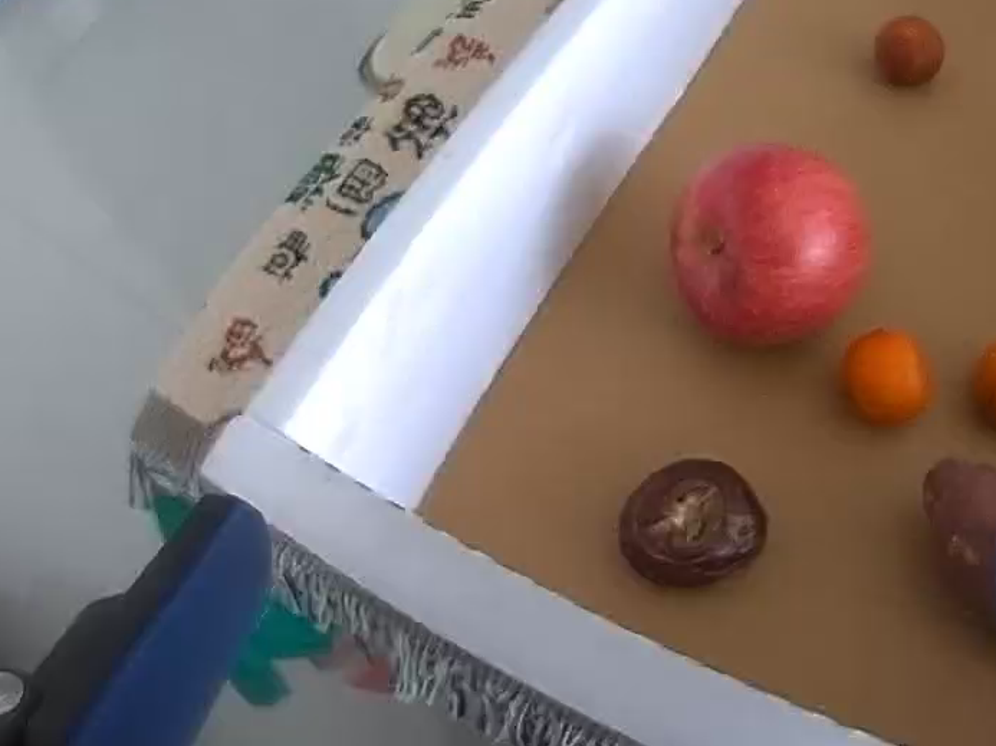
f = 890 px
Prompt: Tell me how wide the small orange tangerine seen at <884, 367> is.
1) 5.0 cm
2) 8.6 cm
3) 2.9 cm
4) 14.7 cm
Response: 3)

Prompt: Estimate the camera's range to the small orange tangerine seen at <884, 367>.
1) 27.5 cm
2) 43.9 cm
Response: 1)

